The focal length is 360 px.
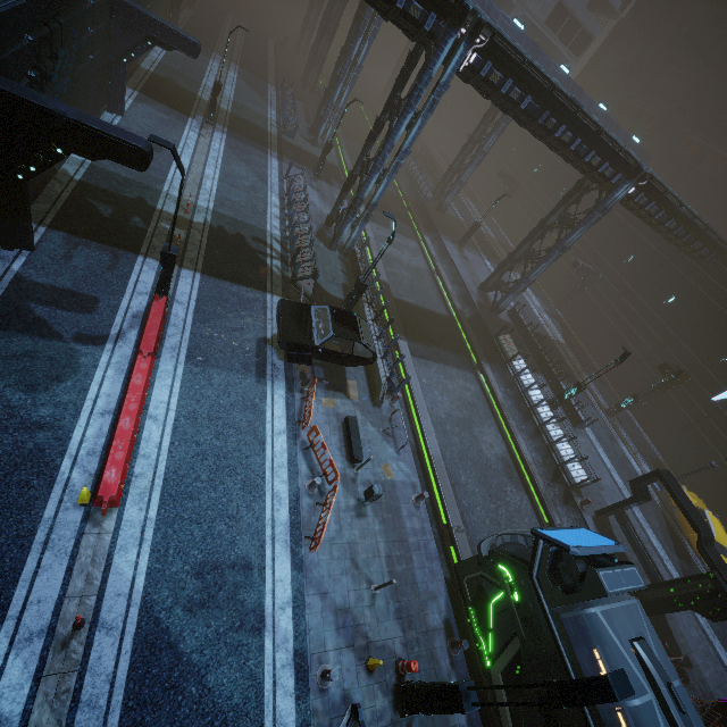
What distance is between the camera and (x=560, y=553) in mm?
9898

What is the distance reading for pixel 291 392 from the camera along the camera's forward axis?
13703 millimetres

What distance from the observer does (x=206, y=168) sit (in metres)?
20.3

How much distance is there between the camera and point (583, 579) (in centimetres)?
923

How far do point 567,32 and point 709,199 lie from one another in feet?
95.1

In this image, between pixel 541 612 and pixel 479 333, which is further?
pixel 479 333

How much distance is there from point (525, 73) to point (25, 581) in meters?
23.7

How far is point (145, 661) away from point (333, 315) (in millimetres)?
10764

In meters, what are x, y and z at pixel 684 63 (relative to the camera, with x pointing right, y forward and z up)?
(40.64, 46.03, 38.05)

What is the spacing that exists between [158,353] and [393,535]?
9.86 meters

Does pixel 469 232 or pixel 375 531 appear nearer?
pixel 375 531

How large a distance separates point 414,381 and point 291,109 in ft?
92.1

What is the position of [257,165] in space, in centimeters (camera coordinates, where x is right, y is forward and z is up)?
(-690, 2361, 1287)

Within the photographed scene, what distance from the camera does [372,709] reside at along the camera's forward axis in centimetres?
897

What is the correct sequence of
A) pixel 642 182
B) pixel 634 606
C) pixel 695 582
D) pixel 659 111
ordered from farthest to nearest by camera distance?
pixel 659 111
pixel 642 182
pixel 634 606
pixel 695 582

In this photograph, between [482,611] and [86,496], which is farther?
[482,611]

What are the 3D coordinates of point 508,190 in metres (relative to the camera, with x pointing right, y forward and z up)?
(18.23, 45.75, 21.80)

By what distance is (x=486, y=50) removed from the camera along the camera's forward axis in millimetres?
15250

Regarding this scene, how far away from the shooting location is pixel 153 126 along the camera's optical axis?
20.2 metres

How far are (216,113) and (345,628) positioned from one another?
100 ft

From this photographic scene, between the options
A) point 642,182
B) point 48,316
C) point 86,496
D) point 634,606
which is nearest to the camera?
point 86,496

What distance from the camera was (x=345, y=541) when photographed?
443 inches

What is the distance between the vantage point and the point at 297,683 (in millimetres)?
8555
